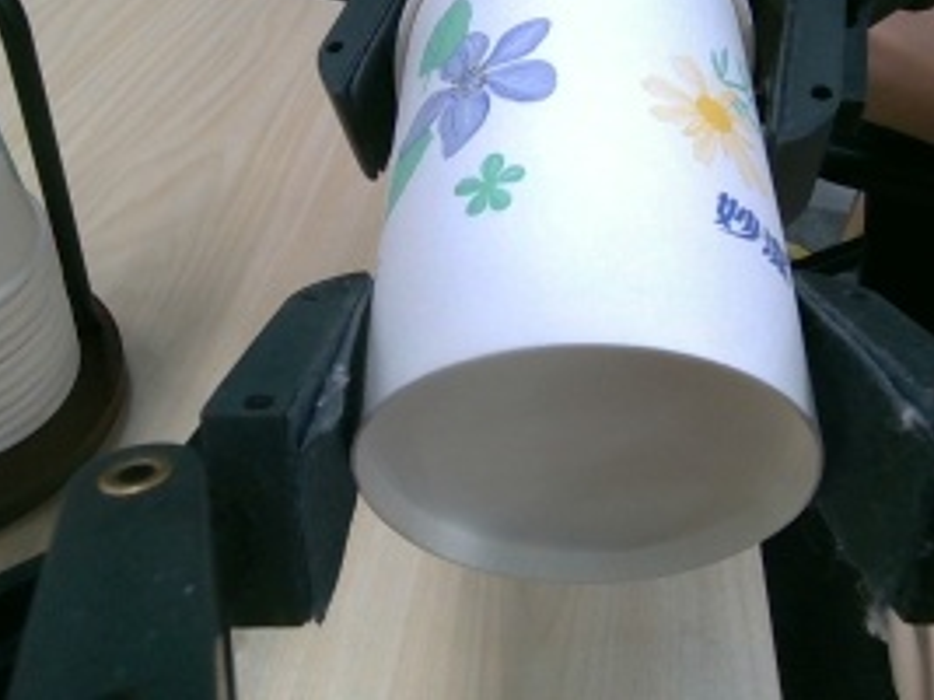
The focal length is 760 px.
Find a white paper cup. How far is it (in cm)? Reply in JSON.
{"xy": [589, 446], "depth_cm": 7.8}
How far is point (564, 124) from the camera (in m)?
0.080
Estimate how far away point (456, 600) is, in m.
0.217
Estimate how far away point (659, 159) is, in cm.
7.8
